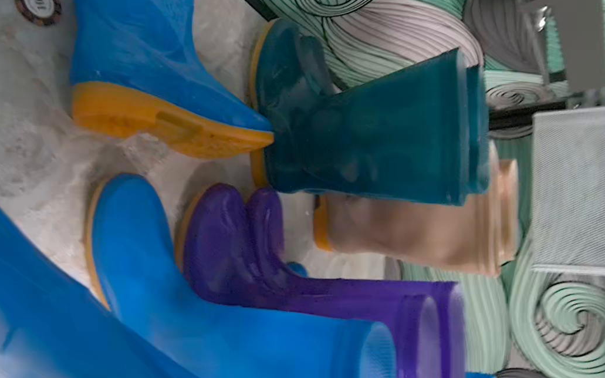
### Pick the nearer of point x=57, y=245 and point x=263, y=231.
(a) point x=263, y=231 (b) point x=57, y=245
b

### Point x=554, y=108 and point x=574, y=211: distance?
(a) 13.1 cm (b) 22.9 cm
b

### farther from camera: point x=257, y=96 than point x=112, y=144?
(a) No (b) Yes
b

